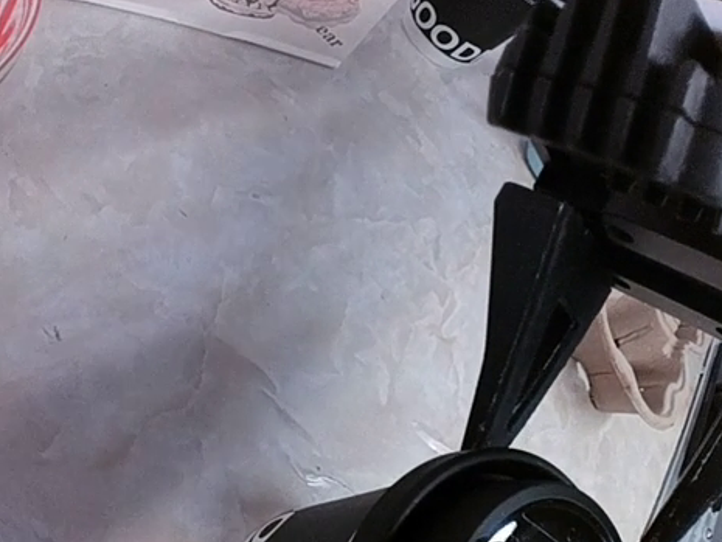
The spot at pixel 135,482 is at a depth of 17.2cm.
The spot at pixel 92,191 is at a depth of 20.2cm.
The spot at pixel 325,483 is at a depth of 21.1cm.
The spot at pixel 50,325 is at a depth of 17.5cm.
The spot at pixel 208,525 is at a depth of 17.9cm.
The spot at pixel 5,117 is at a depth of 18.9cm.
